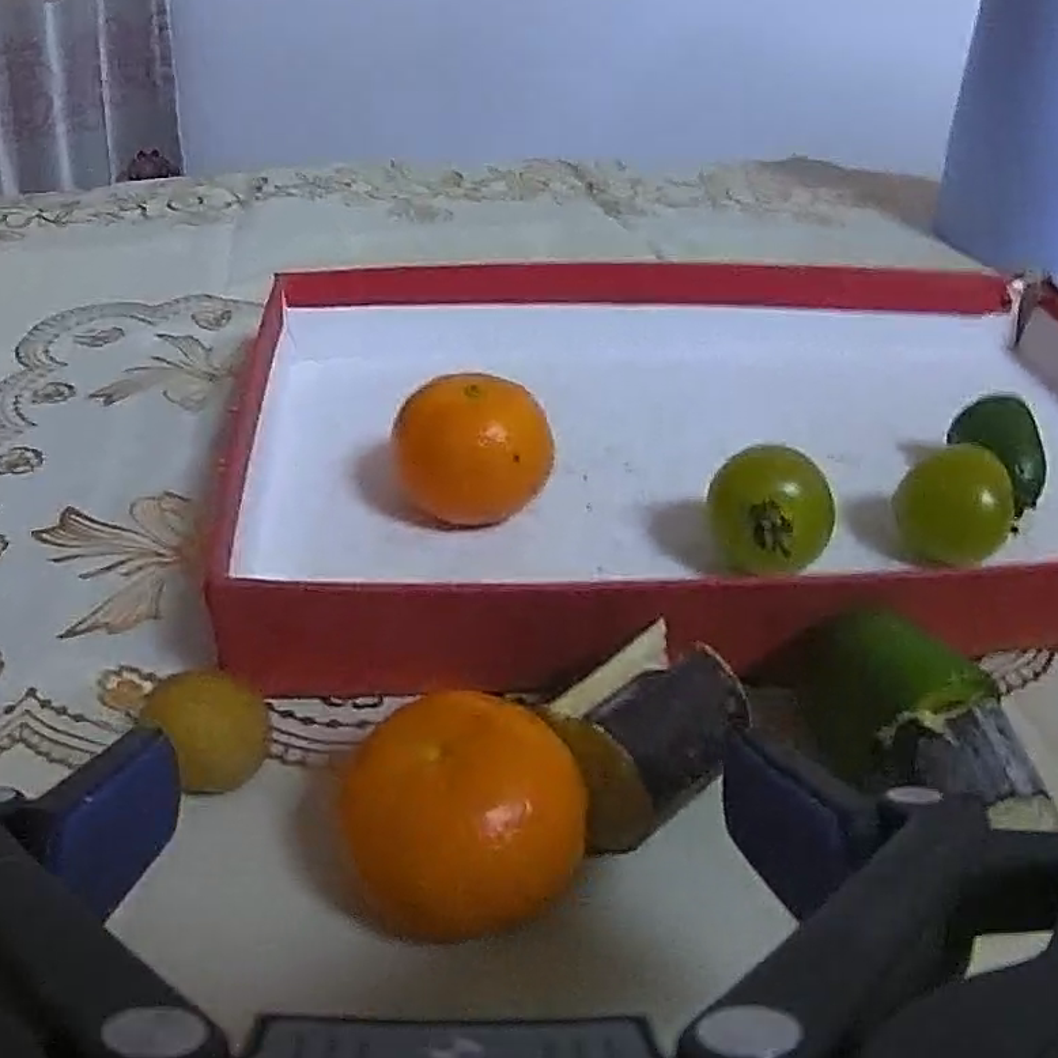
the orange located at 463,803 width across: 1.6 in
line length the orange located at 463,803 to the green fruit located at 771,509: 4.8 in
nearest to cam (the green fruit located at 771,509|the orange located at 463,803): The orange
